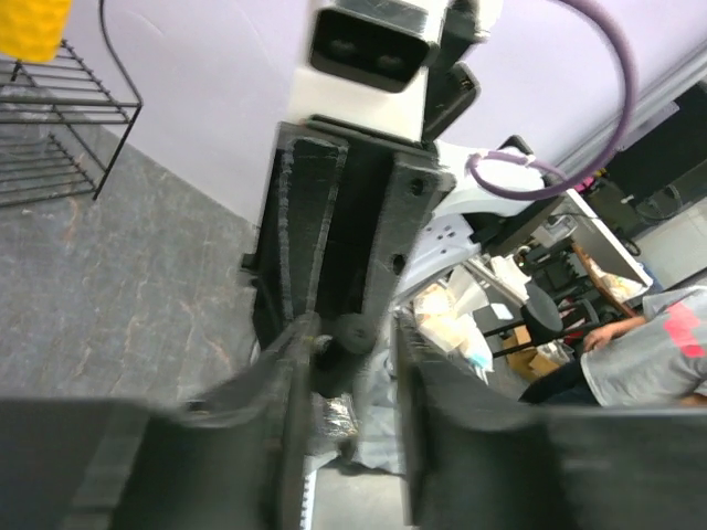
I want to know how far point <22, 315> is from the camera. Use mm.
443 mm
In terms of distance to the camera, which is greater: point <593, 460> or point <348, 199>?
point <348, 199>
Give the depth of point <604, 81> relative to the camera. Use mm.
672 mm
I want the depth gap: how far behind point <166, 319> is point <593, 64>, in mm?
102 mm
